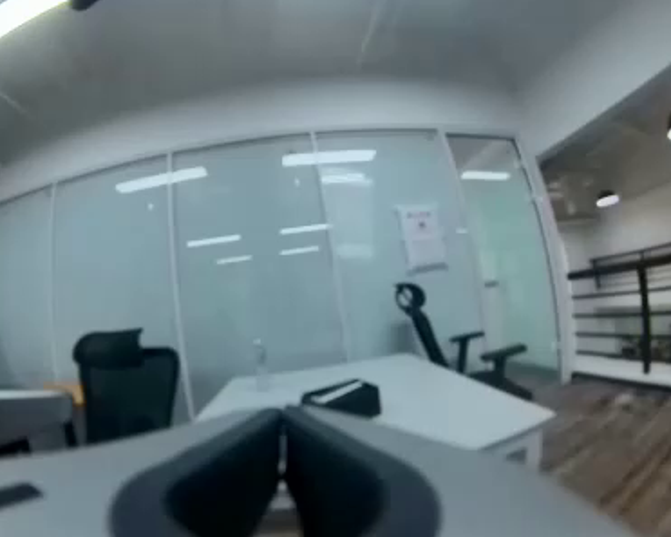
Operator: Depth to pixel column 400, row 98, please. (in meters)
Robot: 2.20
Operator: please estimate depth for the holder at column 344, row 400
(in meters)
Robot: 0.73
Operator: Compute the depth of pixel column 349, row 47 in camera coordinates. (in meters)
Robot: 2.15
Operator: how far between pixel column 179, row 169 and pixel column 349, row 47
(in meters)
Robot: 1.89
